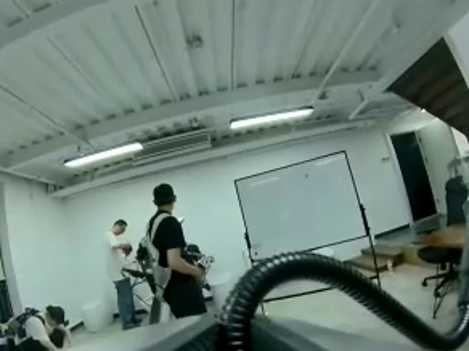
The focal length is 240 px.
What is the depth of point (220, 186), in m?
4.100
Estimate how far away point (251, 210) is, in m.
2.422
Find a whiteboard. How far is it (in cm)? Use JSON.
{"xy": [301, 202], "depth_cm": 233.0}
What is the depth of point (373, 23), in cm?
190.4
